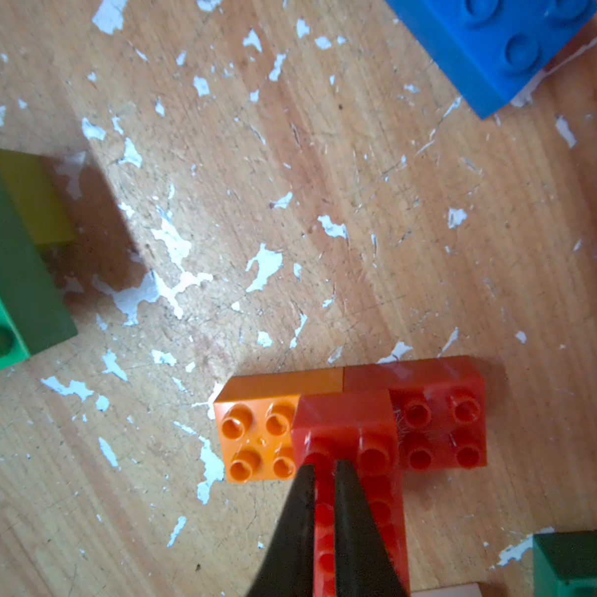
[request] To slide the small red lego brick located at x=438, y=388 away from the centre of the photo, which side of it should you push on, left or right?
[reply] Left.
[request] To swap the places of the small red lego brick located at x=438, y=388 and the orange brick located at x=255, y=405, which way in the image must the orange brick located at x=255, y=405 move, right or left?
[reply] Right.
